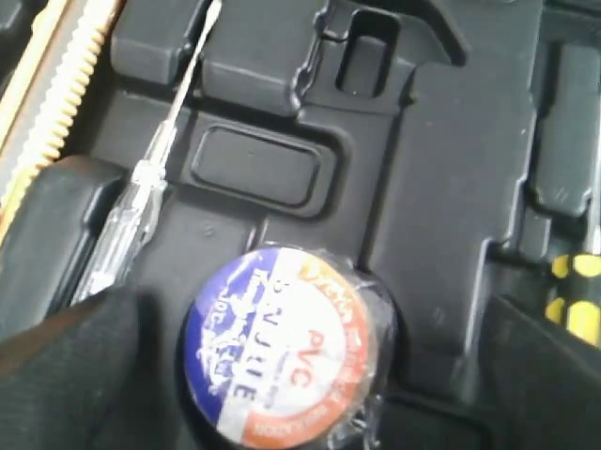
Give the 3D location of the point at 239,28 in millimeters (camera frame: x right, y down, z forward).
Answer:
(-20, -58, 153)

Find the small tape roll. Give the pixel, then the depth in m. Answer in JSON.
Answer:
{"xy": [286, 347], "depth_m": 0.118}

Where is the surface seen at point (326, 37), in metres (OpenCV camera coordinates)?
(0.009, -0.058, 0.161)

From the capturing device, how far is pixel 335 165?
149 mm

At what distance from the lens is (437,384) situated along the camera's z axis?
132 millimetres

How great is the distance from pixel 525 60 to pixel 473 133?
0.032 metres

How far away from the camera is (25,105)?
0.478ft

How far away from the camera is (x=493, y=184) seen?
0.142m

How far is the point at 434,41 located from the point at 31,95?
5.19 inches

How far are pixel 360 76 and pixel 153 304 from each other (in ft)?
0.330

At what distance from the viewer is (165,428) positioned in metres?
0.120

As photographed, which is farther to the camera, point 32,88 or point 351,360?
point 32,88

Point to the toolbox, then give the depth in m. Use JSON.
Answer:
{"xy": [451, 141], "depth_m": 0.145}

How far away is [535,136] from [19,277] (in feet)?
0.528

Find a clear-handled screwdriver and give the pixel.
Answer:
(141, 202)

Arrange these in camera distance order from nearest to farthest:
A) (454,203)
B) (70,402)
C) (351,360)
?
(70,402) < (351,360) < (454,203)

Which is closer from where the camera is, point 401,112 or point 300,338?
point 300,338

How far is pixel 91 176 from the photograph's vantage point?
0.138 m

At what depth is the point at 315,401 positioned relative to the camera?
11.4 cm

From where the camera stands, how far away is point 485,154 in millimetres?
144
